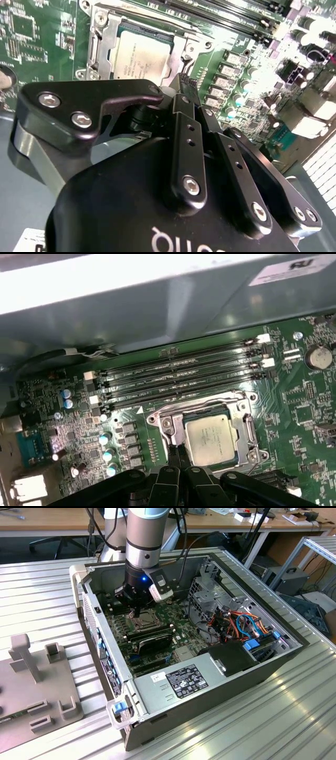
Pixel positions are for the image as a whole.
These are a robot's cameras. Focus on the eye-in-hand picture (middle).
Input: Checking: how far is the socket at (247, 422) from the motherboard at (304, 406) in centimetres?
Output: approximately 6.0 cm
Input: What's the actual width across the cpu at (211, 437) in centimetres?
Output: approximately 4.4 cm
